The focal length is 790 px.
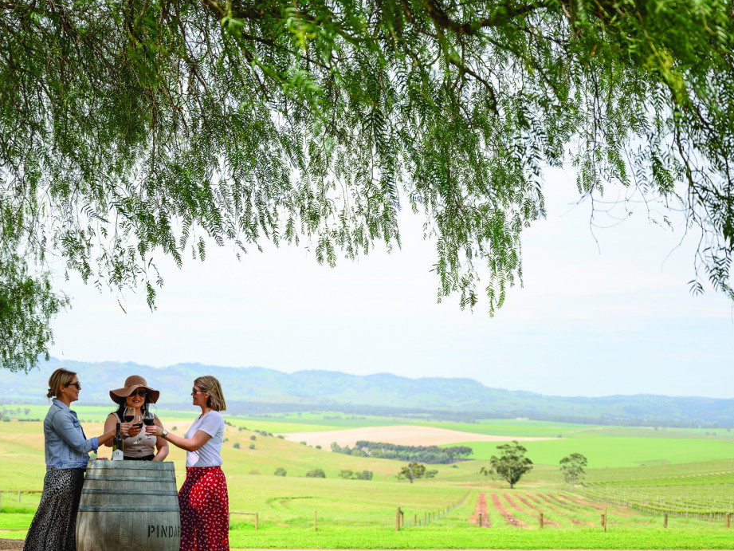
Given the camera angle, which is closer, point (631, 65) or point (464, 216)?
point (631, 65)

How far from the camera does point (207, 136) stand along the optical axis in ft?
21.9

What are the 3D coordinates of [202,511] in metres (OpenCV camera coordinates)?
(-1.34, 1.92, 6.37)

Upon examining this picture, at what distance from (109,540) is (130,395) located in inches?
42.0

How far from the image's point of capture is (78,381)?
6.19 m

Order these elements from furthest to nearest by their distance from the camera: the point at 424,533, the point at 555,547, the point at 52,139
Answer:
the point at 424,533 → the point at 555,547 → the point at 52,139

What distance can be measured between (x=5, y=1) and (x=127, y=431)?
3676mm

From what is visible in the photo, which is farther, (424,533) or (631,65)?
(424,533)

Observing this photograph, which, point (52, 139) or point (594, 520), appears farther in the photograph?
point (594, 520)

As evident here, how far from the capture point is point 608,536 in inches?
856

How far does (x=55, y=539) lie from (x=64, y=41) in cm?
424

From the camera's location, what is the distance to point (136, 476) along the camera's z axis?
590cm

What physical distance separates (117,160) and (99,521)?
329 centimetres

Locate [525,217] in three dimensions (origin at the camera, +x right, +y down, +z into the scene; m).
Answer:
(1.22, -0.45, 6.12)

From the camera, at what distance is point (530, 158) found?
5.79 meters

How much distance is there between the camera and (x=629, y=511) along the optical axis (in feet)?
227

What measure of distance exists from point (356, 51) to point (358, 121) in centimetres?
102

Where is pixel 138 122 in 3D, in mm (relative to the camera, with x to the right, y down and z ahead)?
(-1999, -1336, 6910)

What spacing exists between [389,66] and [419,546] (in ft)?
49.2

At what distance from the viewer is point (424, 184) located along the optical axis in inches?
239

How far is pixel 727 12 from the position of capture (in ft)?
11.6

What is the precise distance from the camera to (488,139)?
5939 millimetres

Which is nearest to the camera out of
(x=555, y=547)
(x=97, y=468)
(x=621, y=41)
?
(x=621, y=41)
